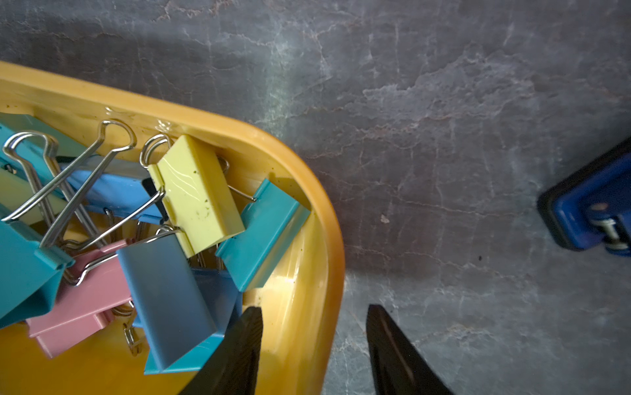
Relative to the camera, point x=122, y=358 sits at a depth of 147 mm.
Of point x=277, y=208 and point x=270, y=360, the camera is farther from point x=270, y=360.
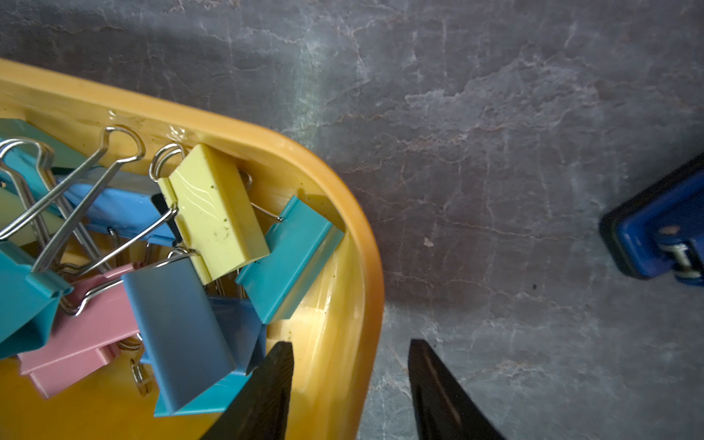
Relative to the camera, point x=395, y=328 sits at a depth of 144 mm.
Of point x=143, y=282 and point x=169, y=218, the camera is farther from point x=169, y=218.
